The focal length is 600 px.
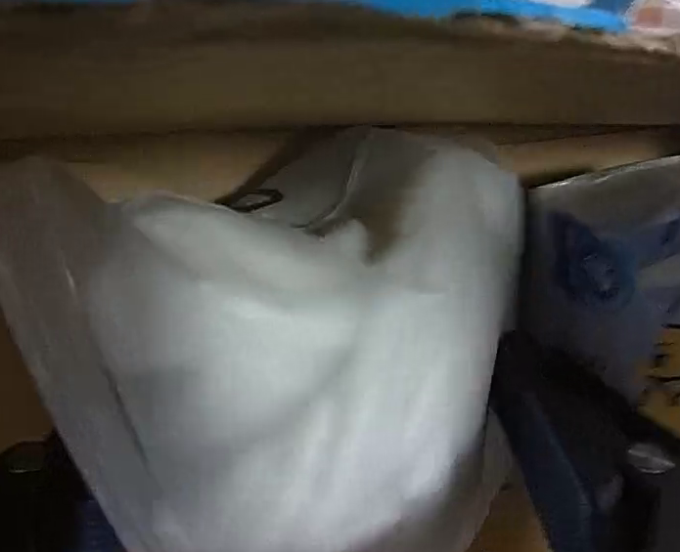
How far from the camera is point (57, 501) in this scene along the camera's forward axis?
0.08 meters

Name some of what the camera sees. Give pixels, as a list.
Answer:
- cardboard box (225,91)

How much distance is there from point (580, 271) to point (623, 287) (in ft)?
0.04

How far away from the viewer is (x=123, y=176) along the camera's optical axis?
0.410 feet

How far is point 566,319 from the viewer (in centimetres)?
13.3

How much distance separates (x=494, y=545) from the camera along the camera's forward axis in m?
0.22

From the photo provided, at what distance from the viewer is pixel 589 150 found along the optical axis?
0.540ft

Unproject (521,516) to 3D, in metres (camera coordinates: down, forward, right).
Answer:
(0.098, 0.218, 0.071)

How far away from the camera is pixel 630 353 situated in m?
0.14

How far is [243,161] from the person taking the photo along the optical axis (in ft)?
0.44

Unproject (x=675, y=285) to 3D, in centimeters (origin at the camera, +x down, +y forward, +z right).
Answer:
(0.5, 13.1, 8.1)

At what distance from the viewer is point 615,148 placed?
169 mm
